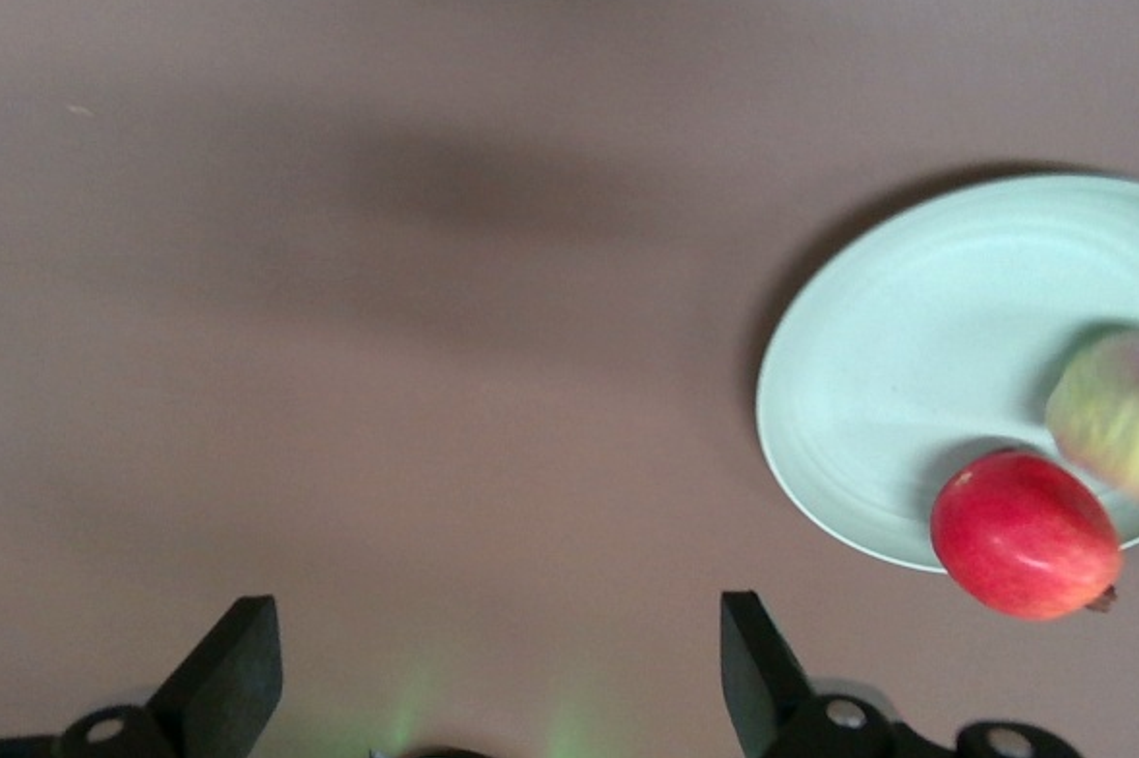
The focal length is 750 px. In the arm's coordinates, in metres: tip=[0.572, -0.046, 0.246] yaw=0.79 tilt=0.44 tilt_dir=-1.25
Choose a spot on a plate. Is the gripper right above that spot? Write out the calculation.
Plate: pixel (917, 358)
Where the gripper would land: (625, 216)
Gap right in the picture ≈ 0.153 m
Gap up in the picture ≈ -0.066 m
Picture right, in the arm's axes = (cos(yaw), sin(yaw)) = (cos(0.79), sin(0.79)) = (0.704, 0.710)
Picture up, in the arm's axes = (-sin(yaw), cos(yaw)) = (-0.710, 0.704)
Move = gap right * picture right + gap up * picture up = 0.153 * (0.704, 0.710) + (-0.066) * (-0.710, 0.704) = (0.155, 0.062) m
New position = tip + move = (0.572, -0.046) + (0.155, 0.062) = (0.727, 0.016) m
Distance to move = sqrt(0.155^2 + 0.062^2) = 0.167 m
Lined up (within 0.02 m)? 0.167 >= 0.02, so no
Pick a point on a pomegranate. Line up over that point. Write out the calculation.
Pomegranate: pixel (1023, 534)
Where the gripper would land: (625, 216)
Gap right in the picture ≈ 0.204 m
Gap up in the picture ≈ -0.128 m
Picture right, in the arm's axes = (cos(yaw), sin(yaw)) = (cos(0.79), sin(0.79)) = (0.704, 0.710)
Picture up, in the arm's axes = (-sin(yaw), cos(yaw)) = (-0.710, 0.704)
Move = gap right * picture right + gap up * picture up = 0.204 * (0.704, 0.710) + (-0.128) * (-0.710, 0.704) = (0.234, 0.055) m
New position = tip + move = (0.572, -0.046) + (0.234, 0.055) = (0.806, 0.009) m
Distance to move = sqrt(0.234^2 + 0.055^2) = 0.240 m
Lined up before the move (within 0.02 m)? 0.240 >= 0.02, so no
